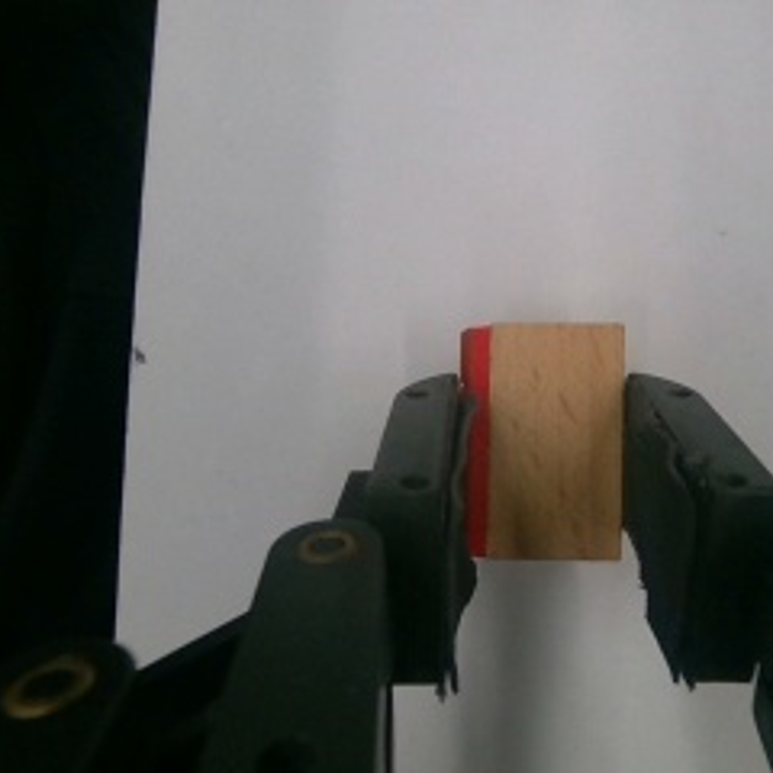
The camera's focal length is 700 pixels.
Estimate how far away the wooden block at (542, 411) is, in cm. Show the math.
True span ≈ 3.1 cm
Opposite edges: (542, 323), (542, 558)
Span in the image = 558 - 323 = 235 px
Depth = focal length × true span / span in the image = 700 × 3.1 / 235 = 9.2 cm
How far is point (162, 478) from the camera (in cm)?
13.5
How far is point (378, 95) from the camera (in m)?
0.139
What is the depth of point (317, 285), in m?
0.137
